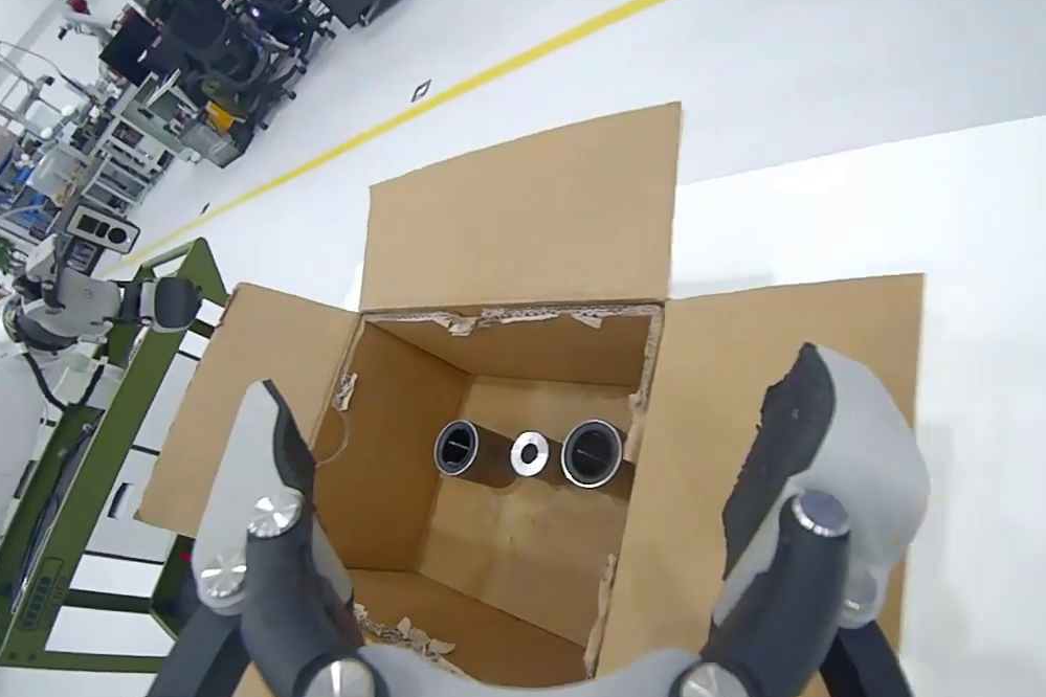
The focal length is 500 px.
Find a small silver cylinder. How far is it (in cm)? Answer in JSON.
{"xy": [468, 452], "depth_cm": 43.2}
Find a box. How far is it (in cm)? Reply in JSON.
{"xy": [515, 302], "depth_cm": 34.5}
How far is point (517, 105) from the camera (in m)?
1.918
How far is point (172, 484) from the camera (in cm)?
41.5
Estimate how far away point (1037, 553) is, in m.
0.264
